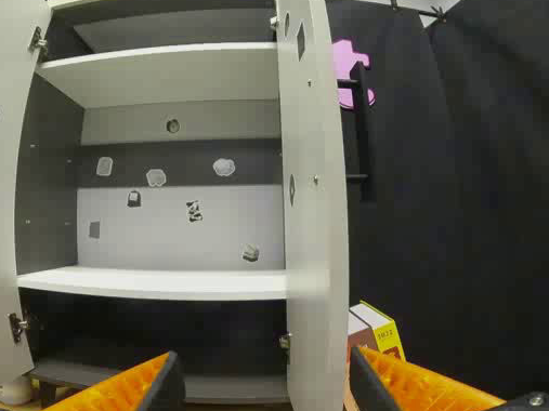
Prompt: What's the distance to the surface at column 479, row 30 from the camera position? I need it in centimetres.
Response: 79.2 cm or so.

Prompt: distance camera the small cardboard box at column 381, row 331
I need it in centimetres.
Response: 52.9 cm or so.

Prompt: Range to the surface at column 496, row 196? I need it in centimetres.
Response: 80.4 cm.

Prompt: Let me know the depth of the surface at column 126, row 237. I need it in centimetres.
Response: Somewhere near 79.4 cm.

